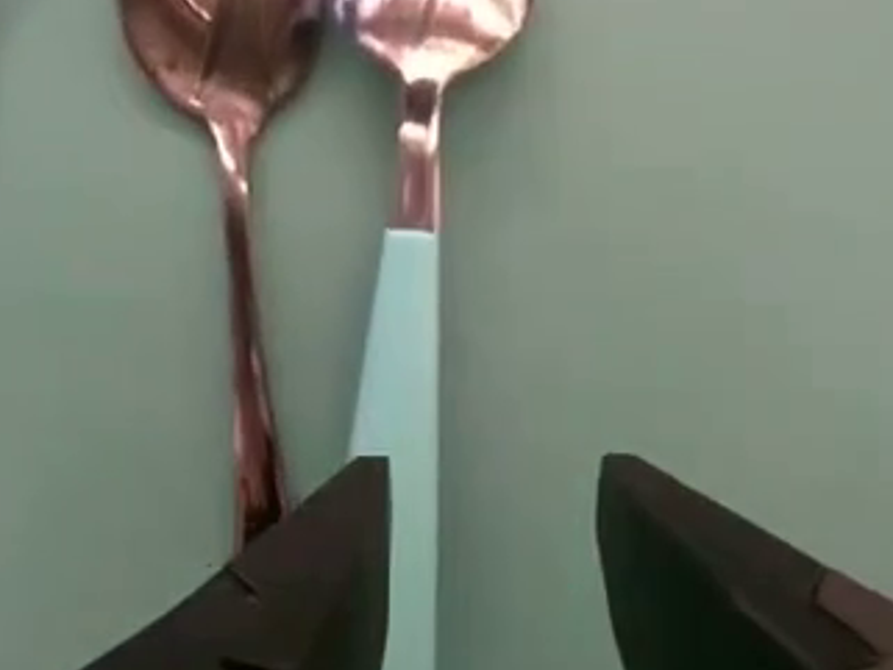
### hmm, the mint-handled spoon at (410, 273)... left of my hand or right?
left

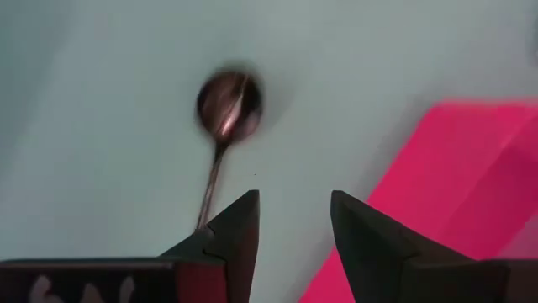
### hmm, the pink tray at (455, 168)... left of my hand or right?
right

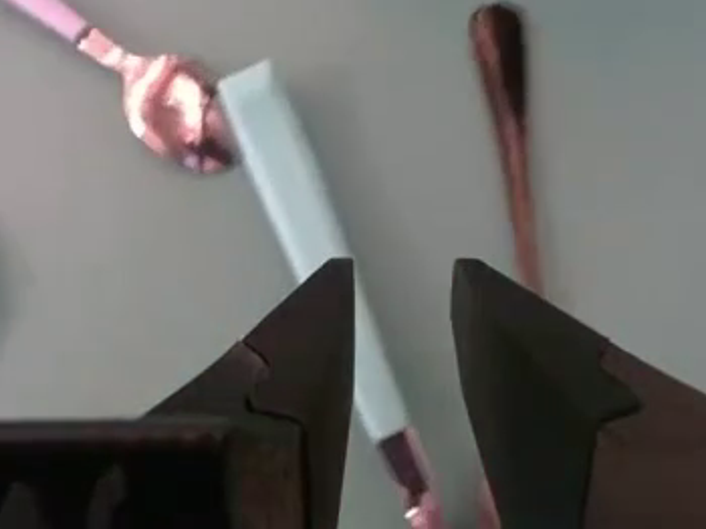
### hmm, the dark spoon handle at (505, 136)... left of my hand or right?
right

